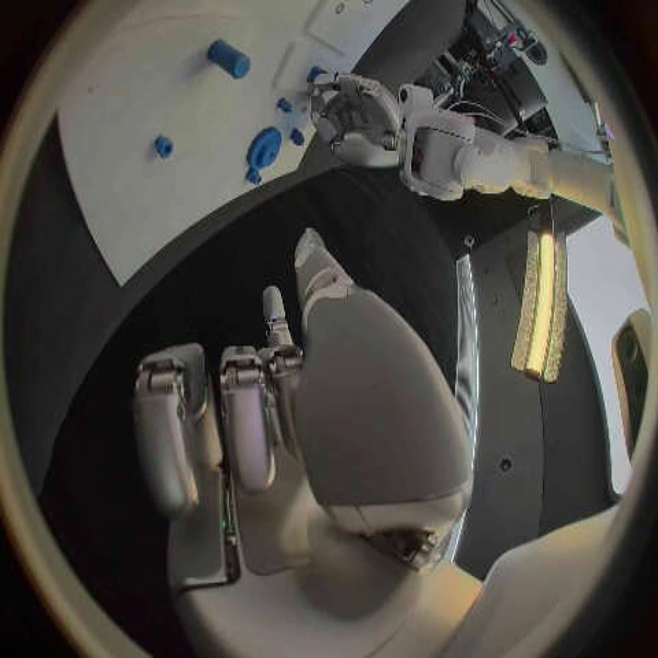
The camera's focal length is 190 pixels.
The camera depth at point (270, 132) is 0.19 meters.
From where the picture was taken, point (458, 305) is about 1.78 meters away.
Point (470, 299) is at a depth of 1.69 meters.
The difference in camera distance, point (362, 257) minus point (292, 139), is 0.82 meters.
